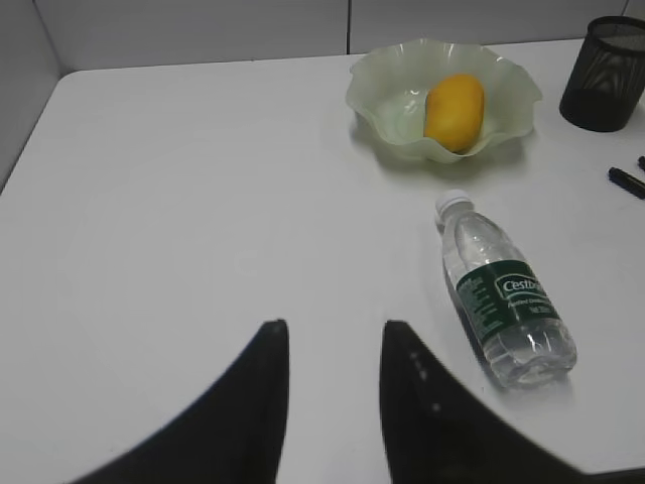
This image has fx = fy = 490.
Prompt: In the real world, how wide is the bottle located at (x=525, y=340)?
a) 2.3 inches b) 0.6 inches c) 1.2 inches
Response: a

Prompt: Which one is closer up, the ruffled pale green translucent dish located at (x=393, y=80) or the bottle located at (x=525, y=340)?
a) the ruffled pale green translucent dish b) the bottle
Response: b

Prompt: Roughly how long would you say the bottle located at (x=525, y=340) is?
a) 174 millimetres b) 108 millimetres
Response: a

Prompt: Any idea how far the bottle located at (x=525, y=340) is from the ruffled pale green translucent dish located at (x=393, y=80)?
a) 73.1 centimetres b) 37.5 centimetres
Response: b

